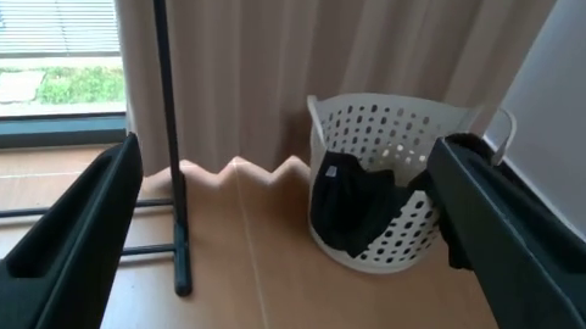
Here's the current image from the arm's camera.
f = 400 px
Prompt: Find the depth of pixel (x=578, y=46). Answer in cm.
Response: 94.9 cm

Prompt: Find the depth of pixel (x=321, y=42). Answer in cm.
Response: 101.0 cm

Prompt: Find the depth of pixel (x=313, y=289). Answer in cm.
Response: 86.5 cm

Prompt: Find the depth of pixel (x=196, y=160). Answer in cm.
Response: 107.5 cm

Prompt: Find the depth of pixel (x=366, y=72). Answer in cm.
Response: 106.5 cm

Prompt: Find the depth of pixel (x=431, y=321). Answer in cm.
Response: 86.1 cm

